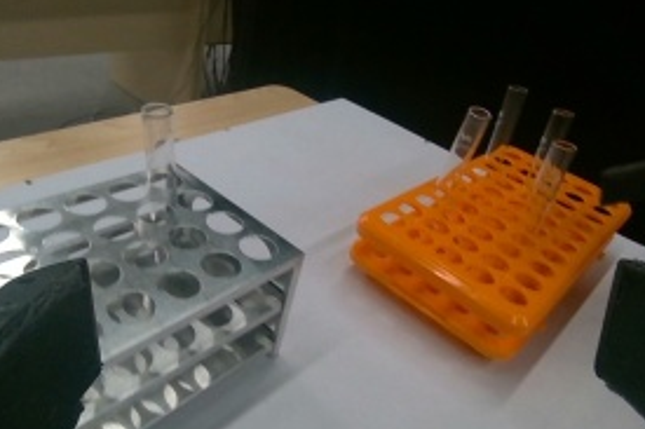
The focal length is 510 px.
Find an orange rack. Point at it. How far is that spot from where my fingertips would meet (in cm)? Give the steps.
Where the fingertips would meet: at (337, 276), depth ≈ 11.2 cm
Orange rack: at (481, 263), depth ≈ 31.7 cm
Forward = object depth - fingertip depth = 31.7 - 11.2 = 20.5 cm
Right of the fingertips ≈ 10.8 cm
Down from the fingertips ≈ -0.4 cm
Distance = √(forward² + right² + down²) = √(20.5² + 10.8² + (-0.4)²) = 23.2 cm
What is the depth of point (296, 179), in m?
0.455
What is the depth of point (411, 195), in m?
0.369
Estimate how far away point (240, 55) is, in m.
1.442
